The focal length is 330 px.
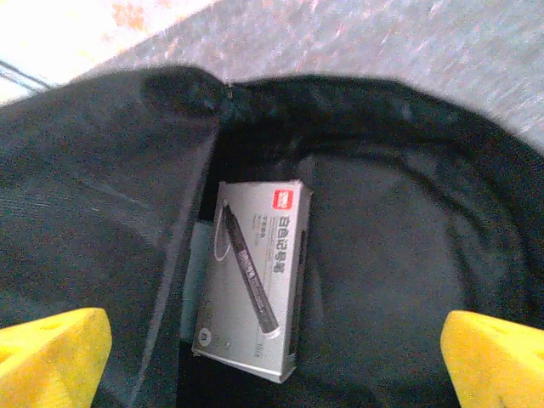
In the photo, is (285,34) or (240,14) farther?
(240,14)

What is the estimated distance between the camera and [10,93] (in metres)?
0.63

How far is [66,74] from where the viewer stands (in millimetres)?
653

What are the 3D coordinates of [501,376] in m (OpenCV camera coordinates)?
(0.048, 0.038, 0.071)

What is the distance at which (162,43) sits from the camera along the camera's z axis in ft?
1.72

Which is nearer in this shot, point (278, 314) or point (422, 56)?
point (278, 314)

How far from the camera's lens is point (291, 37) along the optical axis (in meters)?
0.40

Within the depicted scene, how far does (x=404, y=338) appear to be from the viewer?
0.769 ft

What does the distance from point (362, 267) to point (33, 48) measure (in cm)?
67.9

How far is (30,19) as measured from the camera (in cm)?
52.7

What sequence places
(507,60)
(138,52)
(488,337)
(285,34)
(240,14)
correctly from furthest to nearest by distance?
(138,52)
(240,14)
(285,34)
(507,60)
(488,337)

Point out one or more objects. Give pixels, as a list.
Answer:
- flat silver box [251,276]

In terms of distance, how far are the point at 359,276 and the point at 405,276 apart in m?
0.03

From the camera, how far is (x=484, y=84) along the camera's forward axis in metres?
0.28

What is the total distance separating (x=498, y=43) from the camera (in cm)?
28.4

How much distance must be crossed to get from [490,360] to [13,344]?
0.345 ft

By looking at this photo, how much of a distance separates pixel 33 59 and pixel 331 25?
572mm

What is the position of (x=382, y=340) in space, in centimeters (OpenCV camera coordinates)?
(7.8, 10.1, 24.1)
